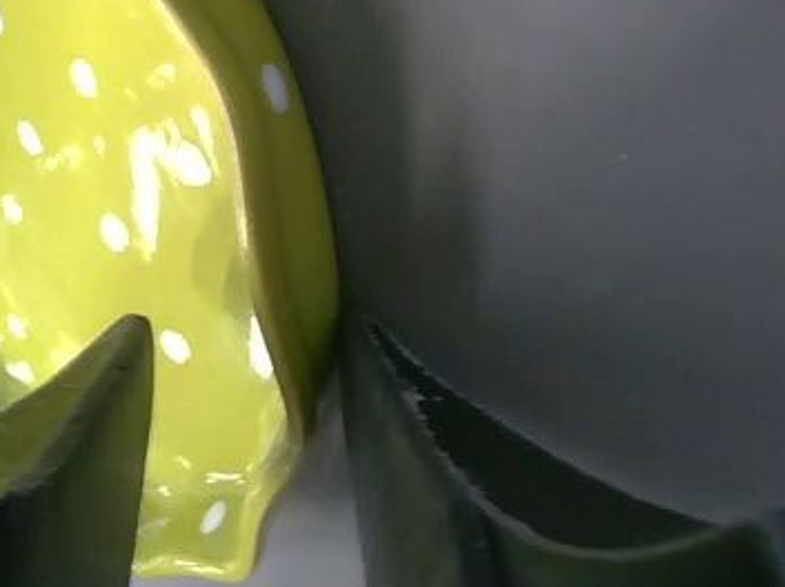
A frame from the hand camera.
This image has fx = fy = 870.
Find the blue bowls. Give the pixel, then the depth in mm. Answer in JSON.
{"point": null, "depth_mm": null}

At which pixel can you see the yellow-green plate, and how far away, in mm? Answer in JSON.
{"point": [5, 96], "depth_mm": 189}

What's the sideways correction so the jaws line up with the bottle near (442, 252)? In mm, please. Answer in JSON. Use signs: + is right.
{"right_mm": null}

